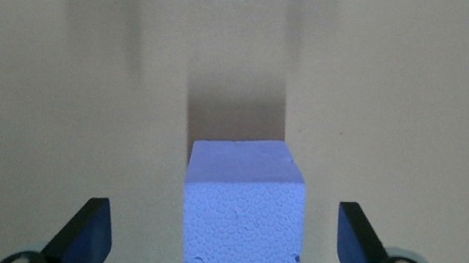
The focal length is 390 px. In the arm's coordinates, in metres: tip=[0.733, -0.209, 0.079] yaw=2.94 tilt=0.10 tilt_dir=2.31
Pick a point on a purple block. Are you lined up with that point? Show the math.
Purple block: at (244, 189)
Spot straight below the gripper: (224, 196)
Error right in the picture ≈ 0.010 m
Error up in the picture ≈ 0.003 m
Picture right, in the arm's axes = (cos(yaw), sin(yaw)) = (cos(2.94), sin(2.94)) = (-0.980, 0.200)
Picture up, in the arm's axes = (-sin(yaw), cos(yaw)) = (-0.200, -0.980)
Move = error right × picture right + error up × picture up = 0.010 × (-0.980, 0.200) + 0.003 × (-0.200, -0.980) = (-0.010, -0.001) m
New position = tip + move = (0.733, -0.209) + (-0.010, -0.001) = (0.723, -0.210) m
Length of the move = √((-0.010)² + (-0.001)²) = 0.010 m
Lined up (within 0.02 m)? 0.010 < 0.02, so yes
